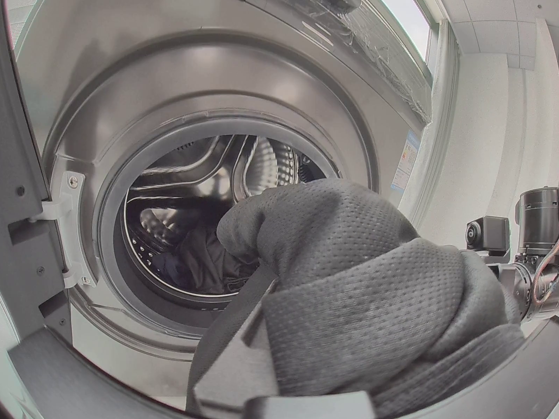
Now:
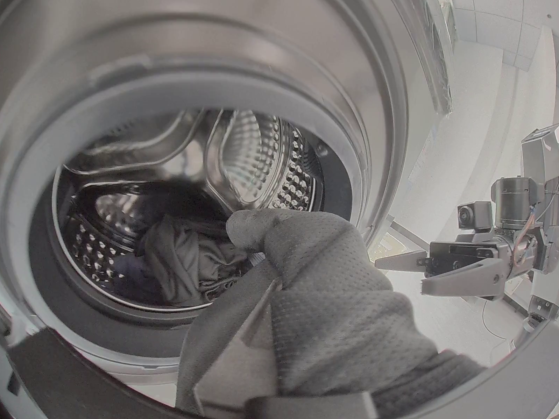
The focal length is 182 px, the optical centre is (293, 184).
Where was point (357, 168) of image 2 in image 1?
[332, 169]
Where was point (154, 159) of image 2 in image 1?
[190, 180]
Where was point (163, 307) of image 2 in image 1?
[194, 292]
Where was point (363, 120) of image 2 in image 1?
[331, 137]
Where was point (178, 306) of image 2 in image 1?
[205, 292]
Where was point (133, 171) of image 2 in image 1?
[173, 188]
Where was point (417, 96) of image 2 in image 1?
[378, 115]
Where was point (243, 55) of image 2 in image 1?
[250, 110]
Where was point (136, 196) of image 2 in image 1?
[175, 211]
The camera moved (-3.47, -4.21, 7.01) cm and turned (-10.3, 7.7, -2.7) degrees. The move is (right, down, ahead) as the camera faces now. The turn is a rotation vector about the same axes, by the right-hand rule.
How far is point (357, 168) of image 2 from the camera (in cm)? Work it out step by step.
In image 1: (332, 169)
Lens distortion: small
Corrected for the turn = (332, 169) rotated by (10.3, -7.7, 2.7) degrees = (309, 137)
Parallax in x = 309 - 357 = -48 px
Pixels from centre = 309 - 293 = 16 px
Depth = (focal length × move right - pixels from centre × move ahead) / parallax = (182 × (-3.47) - 16 × 7.01) / (-48) = (-631.54 - 112.16) / (-48) = -743.7 / (-48) = 15.5 cm
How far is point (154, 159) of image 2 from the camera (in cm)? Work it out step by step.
In image 1: (190, 180)
Lens distortion: too large to triangulate
Depth by eye ≈ 28.2 cm
